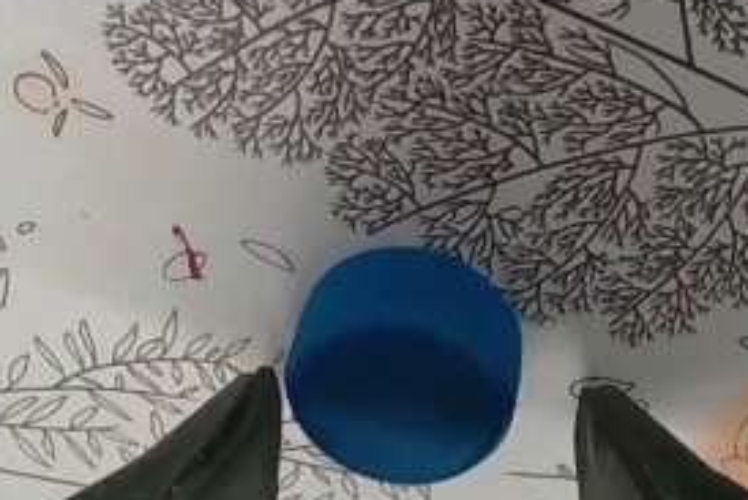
### What gripper opening do I need for the round blue plastic screw cap at [408, 351]?
2.9 cm

